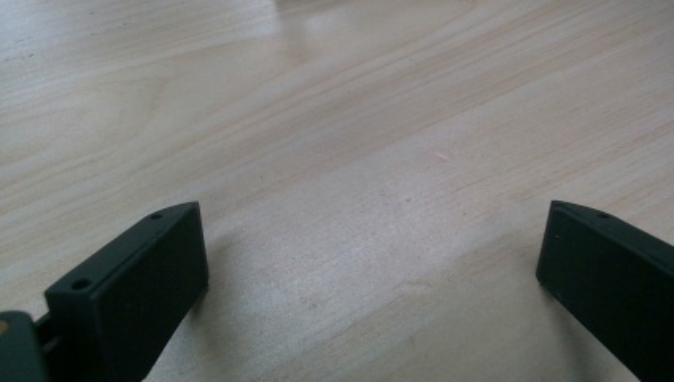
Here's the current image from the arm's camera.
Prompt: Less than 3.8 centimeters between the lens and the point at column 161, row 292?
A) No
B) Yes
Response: A

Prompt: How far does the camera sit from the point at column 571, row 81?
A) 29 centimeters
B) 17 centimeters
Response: B

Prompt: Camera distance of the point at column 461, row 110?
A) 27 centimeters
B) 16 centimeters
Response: B

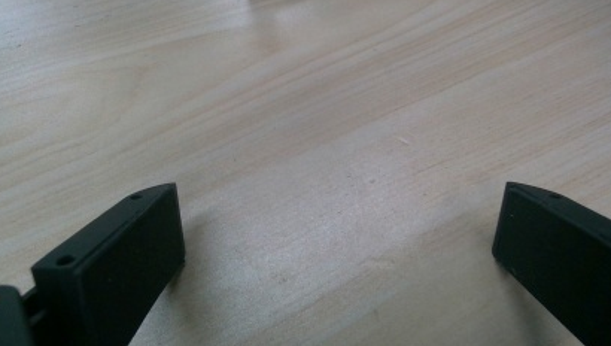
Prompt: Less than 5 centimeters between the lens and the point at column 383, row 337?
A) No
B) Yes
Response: A

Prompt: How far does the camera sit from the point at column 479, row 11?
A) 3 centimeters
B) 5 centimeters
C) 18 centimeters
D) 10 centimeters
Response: C

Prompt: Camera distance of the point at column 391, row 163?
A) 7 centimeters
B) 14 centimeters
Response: B

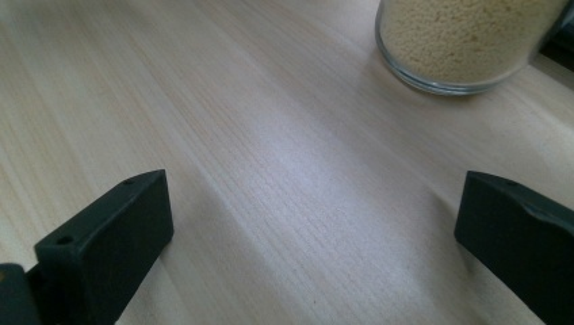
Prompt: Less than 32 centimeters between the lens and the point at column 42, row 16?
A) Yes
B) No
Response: A

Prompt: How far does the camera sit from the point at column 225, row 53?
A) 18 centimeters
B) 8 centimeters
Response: A

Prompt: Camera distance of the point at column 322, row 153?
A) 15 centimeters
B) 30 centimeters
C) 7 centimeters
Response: A

